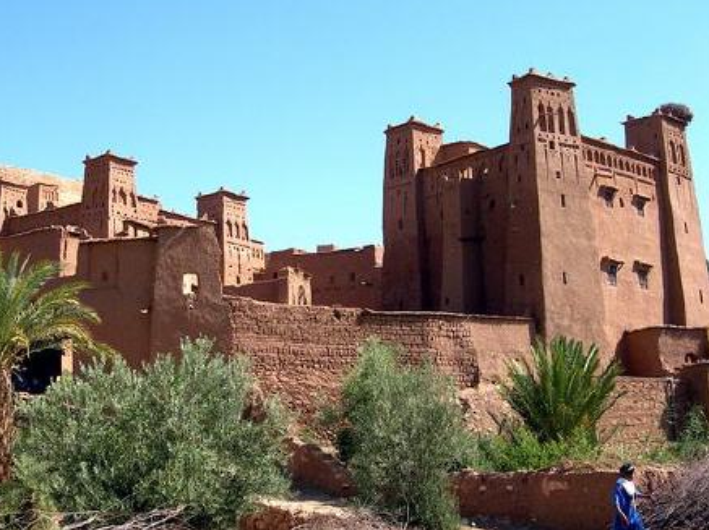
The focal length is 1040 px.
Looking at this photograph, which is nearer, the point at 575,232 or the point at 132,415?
the point at 132,415

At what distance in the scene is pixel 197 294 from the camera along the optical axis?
22036 mm

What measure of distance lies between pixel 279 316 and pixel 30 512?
7423 millimetres

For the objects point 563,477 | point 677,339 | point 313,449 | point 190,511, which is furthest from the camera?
point 677,339

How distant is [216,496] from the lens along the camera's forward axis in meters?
12.9

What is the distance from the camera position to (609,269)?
30.2 metres

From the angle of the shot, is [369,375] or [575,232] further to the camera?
[575,232]

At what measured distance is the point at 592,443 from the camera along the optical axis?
65.5 feet

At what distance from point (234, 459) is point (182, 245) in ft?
31.4

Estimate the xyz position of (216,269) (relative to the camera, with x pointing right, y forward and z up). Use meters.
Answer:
(-2.96, 22.11, -0.11)

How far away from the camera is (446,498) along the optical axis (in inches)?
568

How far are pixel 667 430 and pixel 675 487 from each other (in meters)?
11.7

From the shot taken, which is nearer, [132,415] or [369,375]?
[132,415]

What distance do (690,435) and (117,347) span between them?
41.7 feet

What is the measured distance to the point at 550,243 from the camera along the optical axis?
28248mm

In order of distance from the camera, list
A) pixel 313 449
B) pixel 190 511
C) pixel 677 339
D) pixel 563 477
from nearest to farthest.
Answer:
pixel 190 511 → pixel 563 477 → pixel 313 449 → pixel 677 339

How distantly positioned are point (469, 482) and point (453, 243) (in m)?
13.4

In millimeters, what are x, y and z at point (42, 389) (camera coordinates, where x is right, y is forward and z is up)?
(-6933, 22829, -2784)

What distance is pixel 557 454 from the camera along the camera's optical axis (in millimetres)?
18444

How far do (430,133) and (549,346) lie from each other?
1003 cm

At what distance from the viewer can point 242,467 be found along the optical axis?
528 inches

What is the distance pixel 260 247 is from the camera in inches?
1561

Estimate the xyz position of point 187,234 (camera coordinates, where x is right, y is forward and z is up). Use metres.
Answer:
(-3.63, 22.39, 0.67)
